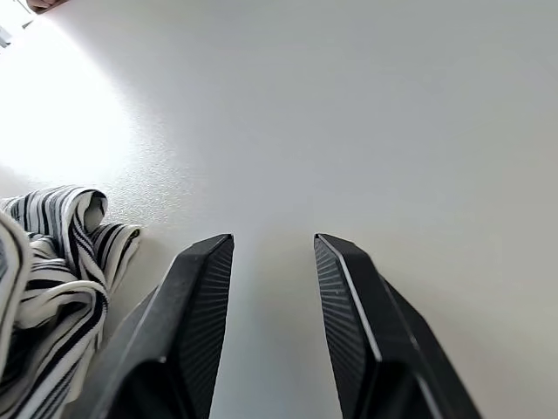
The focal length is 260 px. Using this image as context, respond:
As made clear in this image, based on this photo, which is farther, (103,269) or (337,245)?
(103,269)

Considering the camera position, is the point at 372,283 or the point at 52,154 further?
the point at 52,154

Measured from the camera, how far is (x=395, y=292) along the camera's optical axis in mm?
62

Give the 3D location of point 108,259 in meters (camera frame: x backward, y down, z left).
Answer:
(-0.122, 0.016, 0.078)

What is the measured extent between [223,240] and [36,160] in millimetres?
233

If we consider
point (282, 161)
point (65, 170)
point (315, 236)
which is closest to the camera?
point (315, 236)

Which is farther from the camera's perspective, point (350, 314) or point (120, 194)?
point (120, 194)

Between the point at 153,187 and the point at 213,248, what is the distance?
0.103 metres

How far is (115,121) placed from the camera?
0.675 ft

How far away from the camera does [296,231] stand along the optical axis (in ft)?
0.369

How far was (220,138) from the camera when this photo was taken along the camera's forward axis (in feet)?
0.523

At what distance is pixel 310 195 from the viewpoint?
122 millimetres

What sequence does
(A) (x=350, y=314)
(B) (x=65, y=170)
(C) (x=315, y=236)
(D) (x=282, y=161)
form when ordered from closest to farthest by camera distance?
1. (A) (x=350, y=314)
2. (C) (x=315, y=236)
3. (D) (x=282, y=161)
4. (B) (x=65, y=170)

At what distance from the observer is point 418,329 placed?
57 mm

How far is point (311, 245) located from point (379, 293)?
46 millimetres

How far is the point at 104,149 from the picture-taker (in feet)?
0.630

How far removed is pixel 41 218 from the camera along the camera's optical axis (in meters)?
0.123

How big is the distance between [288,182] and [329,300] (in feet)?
0.233

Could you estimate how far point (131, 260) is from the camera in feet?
0.429

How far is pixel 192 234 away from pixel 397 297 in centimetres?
9.8

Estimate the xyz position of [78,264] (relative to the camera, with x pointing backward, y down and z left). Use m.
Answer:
(-0.111, 0.016, 0.083)

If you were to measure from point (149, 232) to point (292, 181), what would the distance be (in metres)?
0.079

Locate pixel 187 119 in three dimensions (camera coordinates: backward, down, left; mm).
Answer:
(-178, -71, 60)
